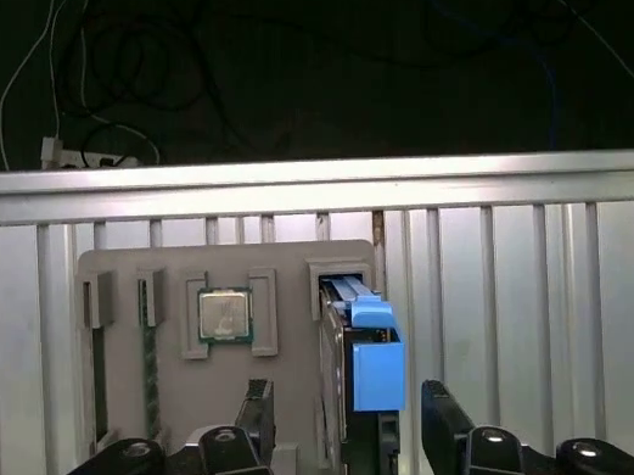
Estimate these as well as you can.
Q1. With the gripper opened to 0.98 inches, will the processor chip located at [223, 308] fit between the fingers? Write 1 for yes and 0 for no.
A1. 0

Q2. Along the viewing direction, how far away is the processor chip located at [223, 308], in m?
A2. 0.322 meters.

